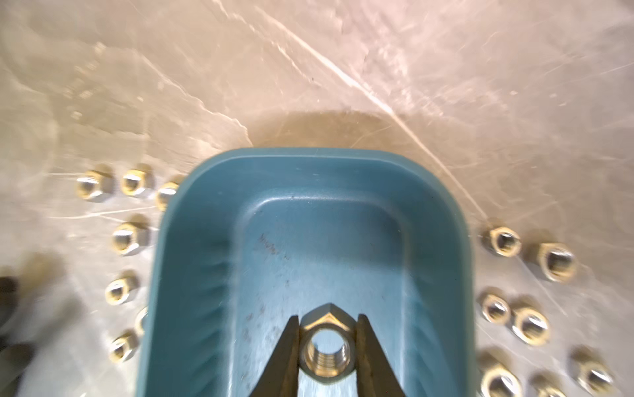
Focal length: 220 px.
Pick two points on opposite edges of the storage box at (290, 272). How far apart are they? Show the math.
Actual size ~ 16.4 cm
Edge pixels: (152, 272), (471, 272)
Size in the image = 471 - 152 = 319 px
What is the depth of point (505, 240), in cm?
16.3
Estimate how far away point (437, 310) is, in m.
0.127
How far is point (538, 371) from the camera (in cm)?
15.5
